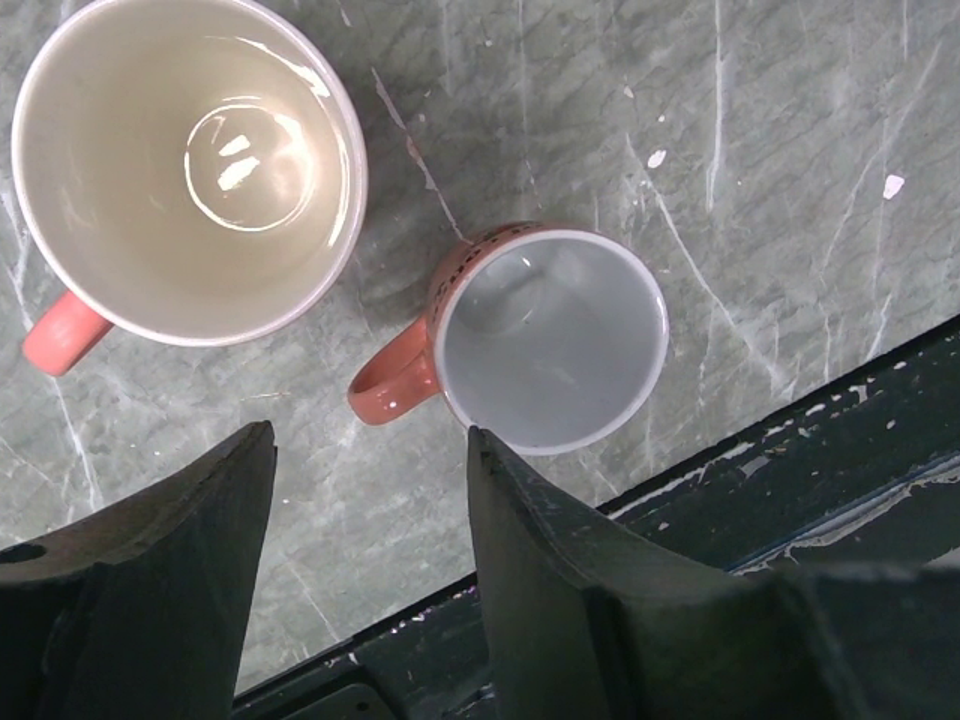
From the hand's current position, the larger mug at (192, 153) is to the left.
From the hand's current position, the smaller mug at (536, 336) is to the right.
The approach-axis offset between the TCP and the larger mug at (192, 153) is 0.13 metres.
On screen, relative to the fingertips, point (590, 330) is higher.
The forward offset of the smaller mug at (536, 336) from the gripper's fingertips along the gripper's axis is 0.09 metres.
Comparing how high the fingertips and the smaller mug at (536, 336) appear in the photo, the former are lower.
